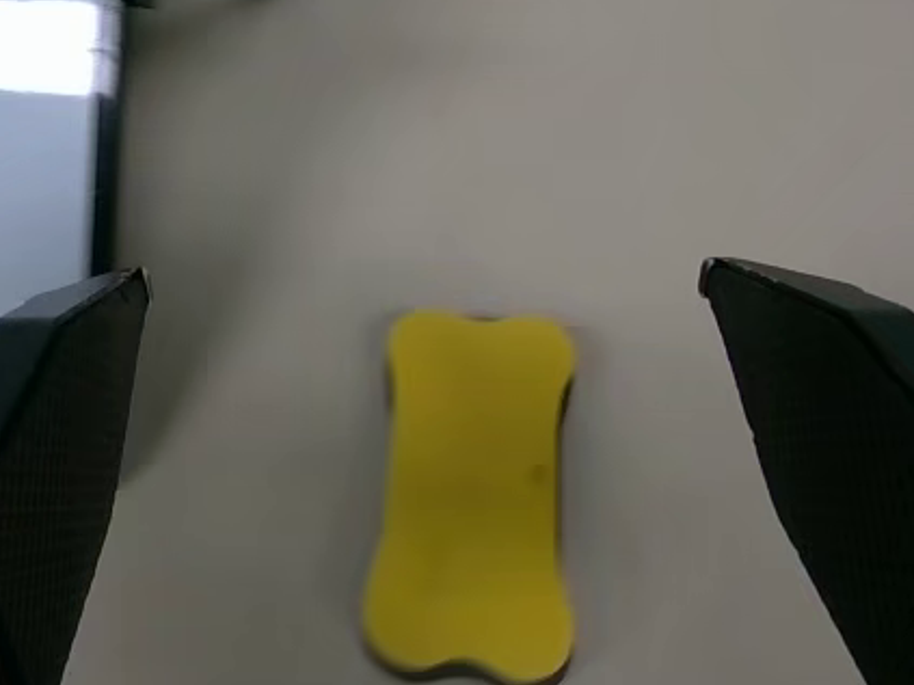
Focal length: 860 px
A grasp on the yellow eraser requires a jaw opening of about 4cm.
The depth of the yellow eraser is 18cm.
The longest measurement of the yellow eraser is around 7cm.
